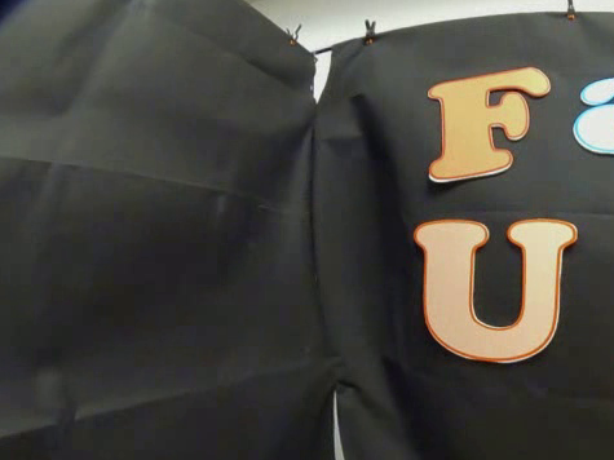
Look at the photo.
Question: For my depth test, please say which of the point at (352, 102) and the point at (491, 113) is the farther object.
A: the point at (352, 102)
B: the point at (491, 113)
Answer: A: the point at (352, 102)

Question: Compute the depth of the point at (166, 266) in camera coordinates.
A: 0.34 m
B: 0.17 m
C: 0.69 m
D: 1.40 m
Answer: C: 0.69 m

Question: Distance of the point at (464, 300) relative to the point at (166, 266)?
A: 0.57 m
B: 0.88 m
Answer: A: 0.57 m

Question: The point at (464, 300) or the point at (154, 312), farther from camera?
A: the point at (464, 300)
B: the point at (154, 312)
Answer: A: the point at (464, 300)

Question: Estimate how far from the lens the point at (481, 300) is.
A: 0.40 m
B: 0.74 m
C: 0.22 m
Answer: B: 0.74 m

